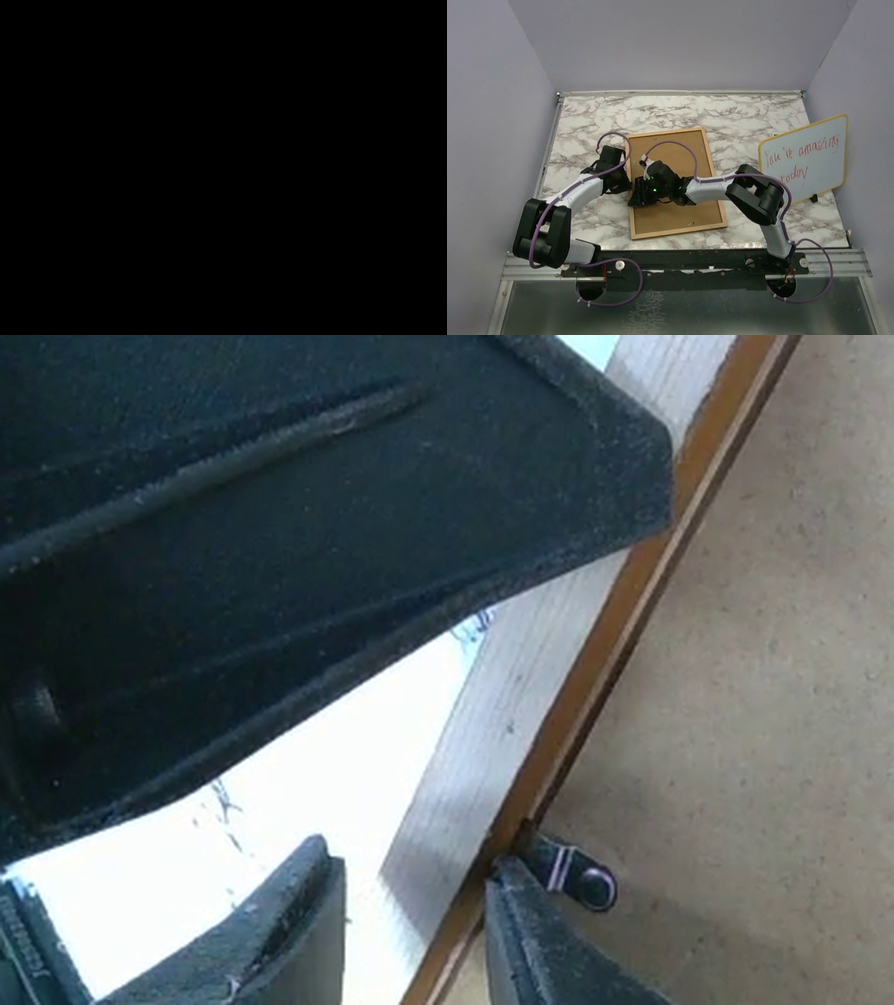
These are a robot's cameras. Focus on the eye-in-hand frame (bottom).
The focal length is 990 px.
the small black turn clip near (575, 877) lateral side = right
